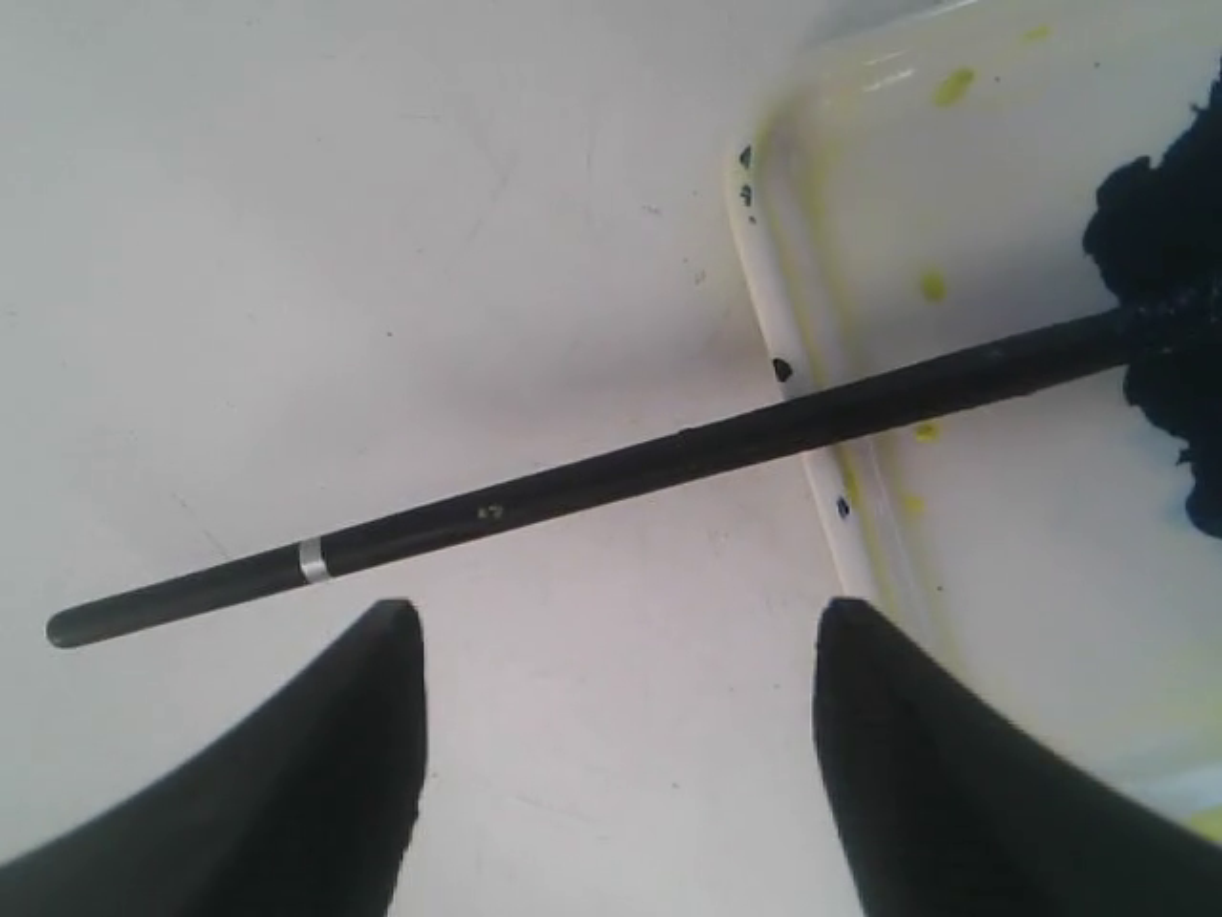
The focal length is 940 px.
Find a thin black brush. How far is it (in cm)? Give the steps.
Pixel: (631, 467)
Edges: (630, 448), (643, 494)
Size in the image = √((643 - 630)² + (494 - 448)²) = 48 px
True size ≈ 1.0 cm
Distance = focal length · true size / size in the image = 940 · 1.0 / 48 = 19.6 cm
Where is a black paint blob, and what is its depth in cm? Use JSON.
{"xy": [1165, 287], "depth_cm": 21.8}
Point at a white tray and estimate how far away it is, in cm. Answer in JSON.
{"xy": [795, 384], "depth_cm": 21.3}
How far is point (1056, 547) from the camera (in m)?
0.220
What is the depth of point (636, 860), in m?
0.222
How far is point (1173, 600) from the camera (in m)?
0.219
